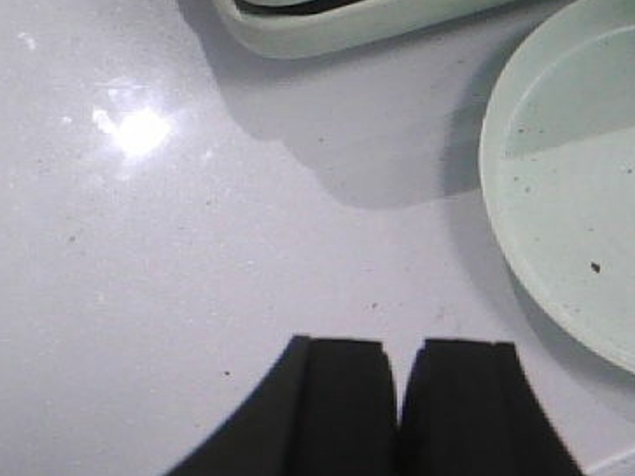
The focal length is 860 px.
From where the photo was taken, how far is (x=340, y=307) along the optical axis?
0.348 meters

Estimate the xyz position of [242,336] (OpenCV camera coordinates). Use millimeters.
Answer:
(-29, 39, 347)

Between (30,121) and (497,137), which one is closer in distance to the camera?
(497,137)

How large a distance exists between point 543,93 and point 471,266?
3.37 inches

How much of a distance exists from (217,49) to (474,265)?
15.3 cm

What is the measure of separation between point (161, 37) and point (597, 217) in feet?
0.691

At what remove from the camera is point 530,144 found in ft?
1.182

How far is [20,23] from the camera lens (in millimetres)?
406

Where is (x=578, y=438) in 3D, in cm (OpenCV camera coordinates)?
(9.9, 7.6, 32.2)

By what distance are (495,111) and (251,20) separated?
10.7 centimetres

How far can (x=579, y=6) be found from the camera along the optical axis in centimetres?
36.3

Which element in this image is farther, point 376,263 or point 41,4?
point 41,4

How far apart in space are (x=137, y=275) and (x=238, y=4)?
0.381 feet

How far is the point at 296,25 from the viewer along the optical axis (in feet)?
1.077

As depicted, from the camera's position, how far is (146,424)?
1.107ft

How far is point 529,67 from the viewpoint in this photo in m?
0.365

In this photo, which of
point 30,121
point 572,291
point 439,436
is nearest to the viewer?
point 439,436

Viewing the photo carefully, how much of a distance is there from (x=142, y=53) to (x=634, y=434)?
26.5cm

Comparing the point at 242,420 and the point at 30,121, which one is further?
the point at 30,121

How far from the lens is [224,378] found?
0.341 m

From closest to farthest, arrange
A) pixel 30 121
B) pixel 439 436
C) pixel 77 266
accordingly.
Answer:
pixel 439 436
pixel 77 266
pixel 30 121

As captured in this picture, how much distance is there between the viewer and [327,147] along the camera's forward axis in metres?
0.373

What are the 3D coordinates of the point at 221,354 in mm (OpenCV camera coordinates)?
(-37, 46, 345)
